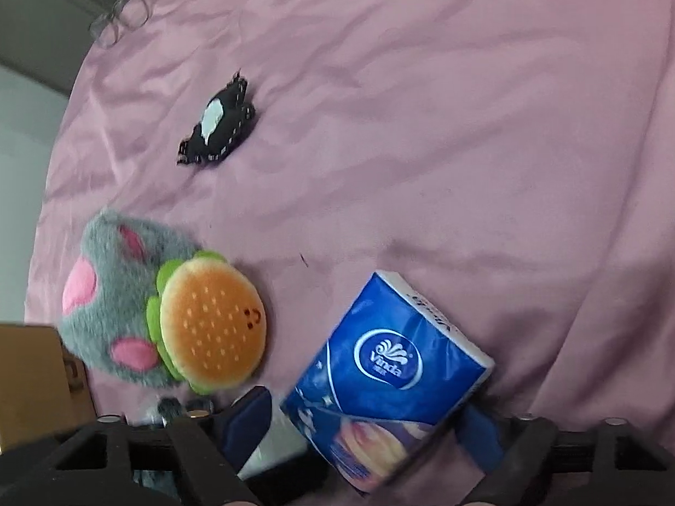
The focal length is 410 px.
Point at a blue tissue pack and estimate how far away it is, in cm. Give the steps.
Position in the image: (396, 366)
Opposite edges: (329, 337), (432, 431)
Span in the image = sqrt((432 - 329)^2 + (431 - 337)^2) = 139 px
Actual span: about 4.3 cm
Distance = focal length * actual span / span in the image = 410 * 4.3 / 139 = 12.7 cm
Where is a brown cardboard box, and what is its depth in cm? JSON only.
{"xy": [24, 388], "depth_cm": 22.3}
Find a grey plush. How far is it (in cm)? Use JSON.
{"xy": [125, 279], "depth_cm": 16.7}
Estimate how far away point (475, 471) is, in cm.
13.1
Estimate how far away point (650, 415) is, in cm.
9.7
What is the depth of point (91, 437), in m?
0.074
